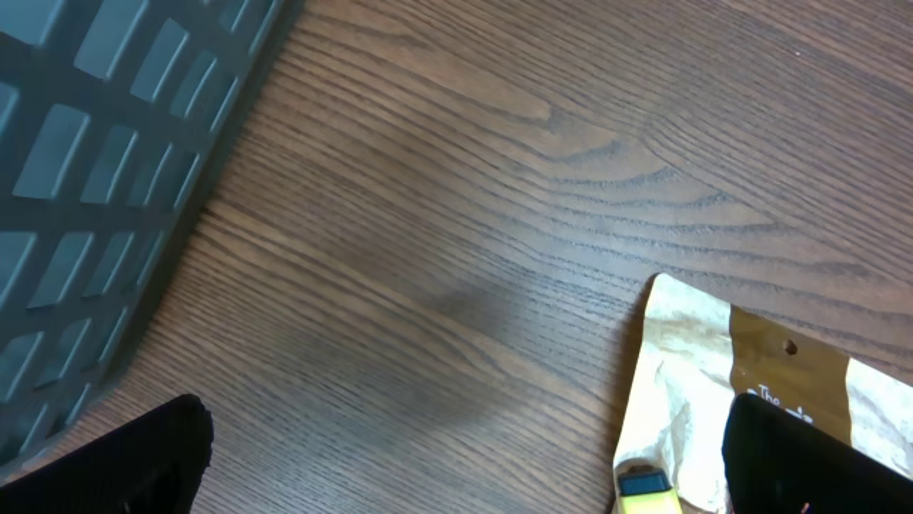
<question>Figure out whether the beige pouch lies left or right of the hand.</question>
<answer>Right</answer>
<question>After a 8 inches push forward along its pointing axis, is the end effector still shy of the beige pouch? Return a boolean.</question>
<answer>False</answer>
